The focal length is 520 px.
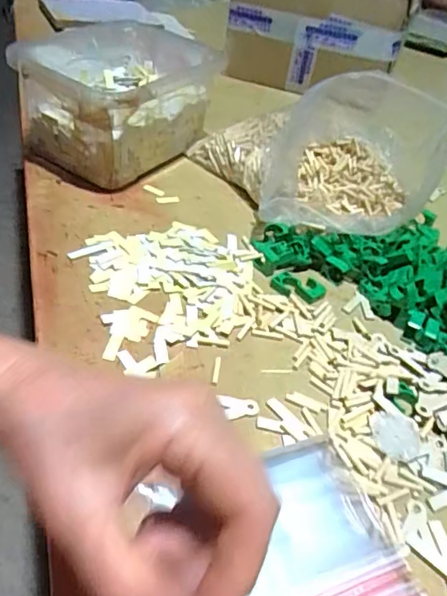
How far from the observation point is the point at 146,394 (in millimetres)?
191

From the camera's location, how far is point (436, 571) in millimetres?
341

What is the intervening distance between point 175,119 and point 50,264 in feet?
0.88

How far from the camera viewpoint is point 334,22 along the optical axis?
847 mm

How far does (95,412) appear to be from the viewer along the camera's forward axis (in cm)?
18.6

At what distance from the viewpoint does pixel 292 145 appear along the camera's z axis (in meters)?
0.58

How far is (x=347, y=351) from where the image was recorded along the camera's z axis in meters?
0.48

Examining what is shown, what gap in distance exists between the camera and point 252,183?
630 mm

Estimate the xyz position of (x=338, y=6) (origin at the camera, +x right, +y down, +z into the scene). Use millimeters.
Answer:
(184, -469, 852)

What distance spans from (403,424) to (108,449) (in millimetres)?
310

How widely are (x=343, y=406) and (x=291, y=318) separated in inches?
4.13

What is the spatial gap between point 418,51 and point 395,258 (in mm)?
948

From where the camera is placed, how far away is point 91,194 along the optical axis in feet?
1.99

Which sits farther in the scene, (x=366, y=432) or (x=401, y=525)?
(x=366, y=432)

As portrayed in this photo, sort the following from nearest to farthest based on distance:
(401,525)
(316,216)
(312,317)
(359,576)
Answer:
1. (359,576)
2. (401,525)
3. (312,317)
4. (316,216)

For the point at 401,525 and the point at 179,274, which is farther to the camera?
the point at 179,274

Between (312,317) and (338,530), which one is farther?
(312,317)

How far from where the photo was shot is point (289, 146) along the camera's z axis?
58.0 cm

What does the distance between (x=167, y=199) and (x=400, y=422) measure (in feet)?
1.21

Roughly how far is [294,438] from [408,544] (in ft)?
0.34

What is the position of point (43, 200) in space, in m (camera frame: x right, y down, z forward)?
(-0.206, -0.111, 0.585)

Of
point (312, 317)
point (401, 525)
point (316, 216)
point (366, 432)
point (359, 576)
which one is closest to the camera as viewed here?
point (359, 576)

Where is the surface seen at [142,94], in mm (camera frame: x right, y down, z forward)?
(-86, -214, 547)
